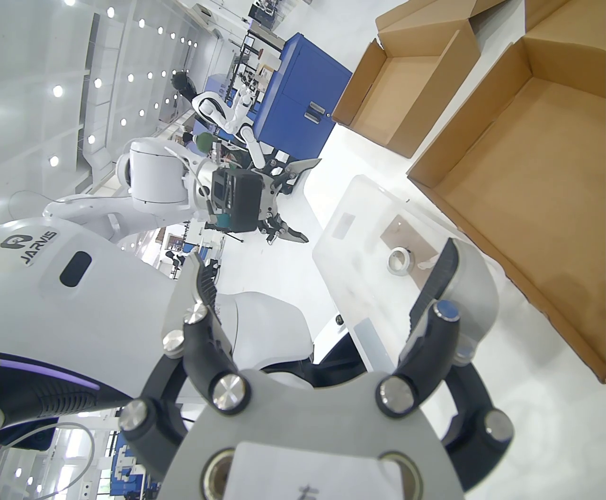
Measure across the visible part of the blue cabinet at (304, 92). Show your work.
Real size ~ 64.7 cm
Opposite edges: (276, 149), (325, 53)
Size in the image = sqrt((325 - 276)**2 + (149 - 53)**2) = 108 px
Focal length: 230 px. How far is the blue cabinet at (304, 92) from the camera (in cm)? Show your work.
Distance = focal length * real size / size in the image = 230 * 64.7 / 108 = 137.8 cm
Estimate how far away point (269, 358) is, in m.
0.446
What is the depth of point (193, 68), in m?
5.552
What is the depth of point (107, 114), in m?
4.243
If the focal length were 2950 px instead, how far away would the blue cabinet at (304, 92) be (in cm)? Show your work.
Distance = focal length * real size / size in the image = 2950 * 64.7 / 108 = 1767.3 cm
